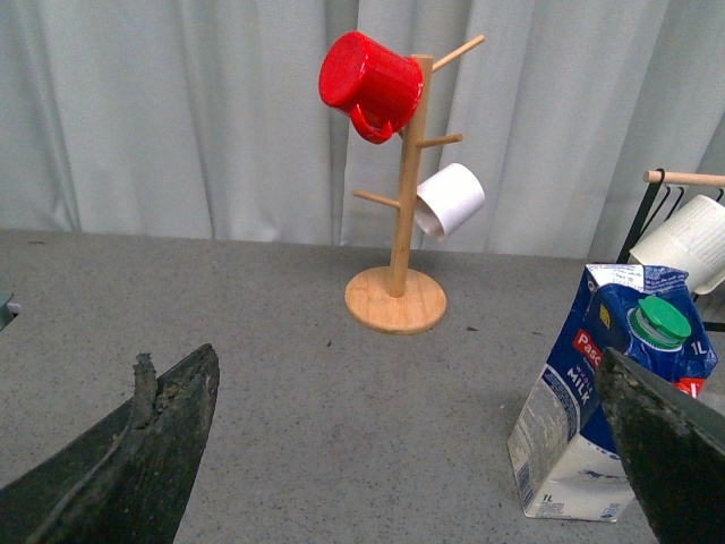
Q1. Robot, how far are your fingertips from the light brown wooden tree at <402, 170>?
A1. 39.3 cm.

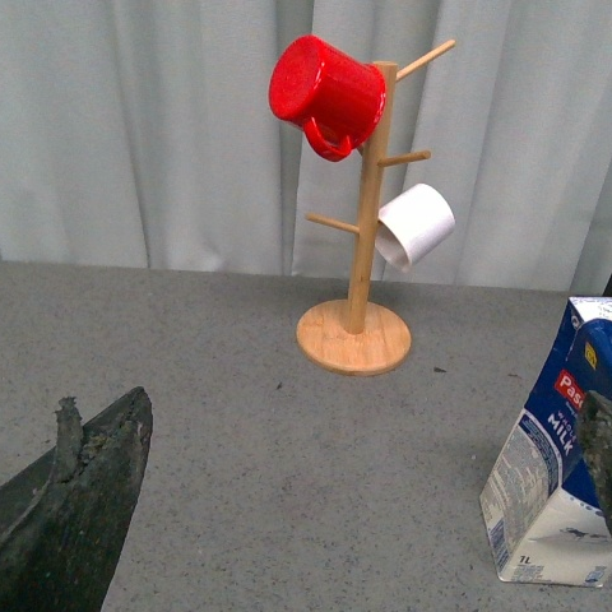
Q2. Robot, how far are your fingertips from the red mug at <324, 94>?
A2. 32.5 cm.

